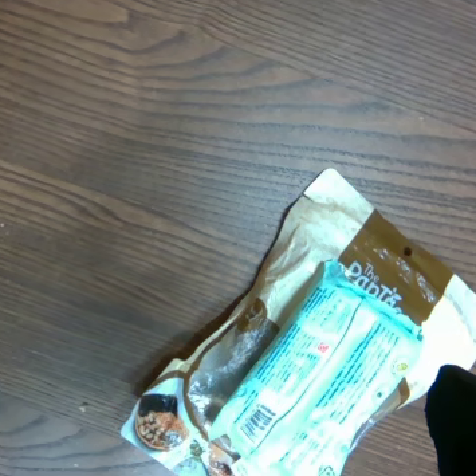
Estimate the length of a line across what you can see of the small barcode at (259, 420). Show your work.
True size ≈ 2.0 cm
Edge pixels: (248, 436), (268, 409)
Size in pixels = √((268 − 248)² + (436 − 409)²) = 34 px
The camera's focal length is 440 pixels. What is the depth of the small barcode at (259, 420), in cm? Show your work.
Distance from the camera = focal length × true size / size in pixels = 440 × 2.0 / 34 = 25.9 cm
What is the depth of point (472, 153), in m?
0.30
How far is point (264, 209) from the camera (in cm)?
30.0
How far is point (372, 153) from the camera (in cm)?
29.8
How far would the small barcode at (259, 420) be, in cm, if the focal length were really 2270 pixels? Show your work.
Distance from the camera = focal length × true size / size in pixels = 2270 × 2.0 / 34 = 133.5 cm
